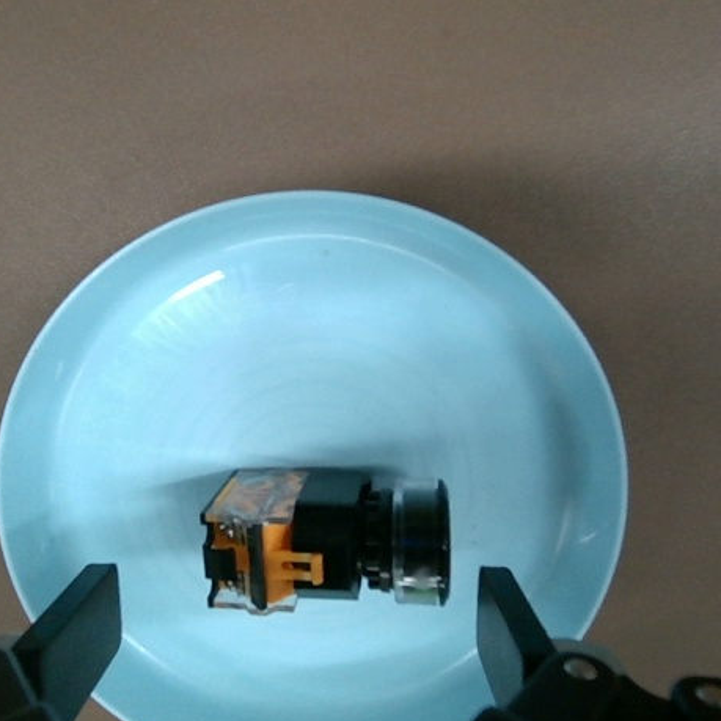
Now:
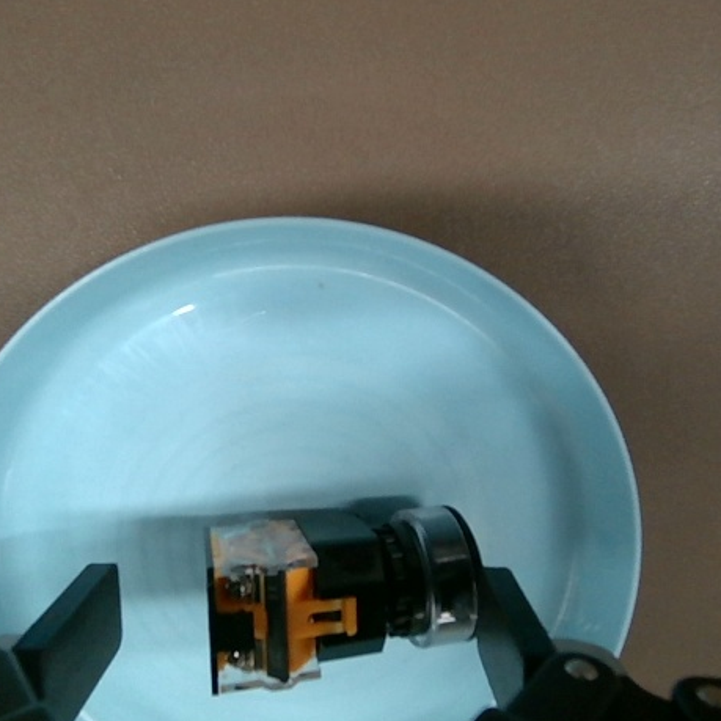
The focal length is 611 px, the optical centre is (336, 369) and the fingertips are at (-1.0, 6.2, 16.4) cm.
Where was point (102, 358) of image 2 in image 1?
[135, 328]
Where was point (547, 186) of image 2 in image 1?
[530, 150]
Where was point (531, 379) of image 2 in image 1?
[523, 333]
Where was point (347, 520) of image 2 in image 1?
[348, 479]
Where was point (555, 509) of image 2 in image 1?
[549, 460]
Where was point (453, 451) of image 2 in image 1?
[454, 404]
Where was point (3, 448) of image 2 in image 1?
[54, 410]
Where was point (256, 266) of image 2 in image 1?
[266, 237]
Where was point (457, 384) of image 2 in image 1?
[456, 340]
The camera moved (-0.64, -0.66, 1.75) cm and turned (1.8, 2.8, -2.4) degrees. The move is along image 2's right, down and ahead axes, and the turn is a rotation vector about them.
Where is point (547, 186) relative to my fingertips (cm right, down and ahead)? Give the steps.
Match in image 1: (530, 150)
Lens distortion: small
Corrected for the turn = (530, 150) rotated by (-1.8, -2.8, 2.4) degrees = (504, 182)
Parallax in x = 504 − 547 = -43 px
Pixels from centre = 504 − 336 = 168 px
Depth = (focal length × move right − pixels from centre × move ahead) / parallax = (611 × (-0.64) − 168 × 1.75) / (-43) = (-391.04 − 294) / (-43) = -685.04 / (-43) = 15.9 cm
Right of the camera = (x − centre x) × depth / focal length = (547 − 336) × 15.9 / 611 = 5.5 cm
Down from the camera = (y − centre y) × depth / focal length = (186 − 369) × 15.9 / 611 = -4.8 cm
From the fingertips = (right, down, depth) − fingertips = (5.5, -4.8, 15.9) − (-1.0, 6.2, 16.4) = (6.5, -11.0, -0.5) cm
If I closed now, would that point be between the fingertips? no
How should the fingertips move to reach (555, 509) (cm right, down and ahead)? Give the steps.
Match in image 1: (549, 460)
Lens distortion: small
Corrected for the turn = (549, 460) rotated by (-1.8, -2.8, 2.4) degrees = (513, 486)
Parallax in x = 513 − 555 = -42 px
Pixels from centre = 513 − 336 = 177 px
Depth = (focal length × move right − pixels from centre × move ahead) / parallax = (611 × (-0.64) − 177 × 1.75) / (-42) = (-391.04 − 309.75) / (-42) = -700.79 / (-42) = 16.7 cm
Right of the camera = (x − centre x) × depth / focal length = (555 − 336) × 16.7 / 611 = 6.0 cm
Down from the camera = (y − centre y) × depth / focal length = (509 − 369) × 16.7 / 611 = 3.8 cm
From the fingertips = (right, down, depth) − fingertips = (6.0, 3.8, 16.7) − (-1.0, 6.2, 16.4) = (7.0, -2.4, 0.3) cm
If I closed now, would that point be between the fingertips? no
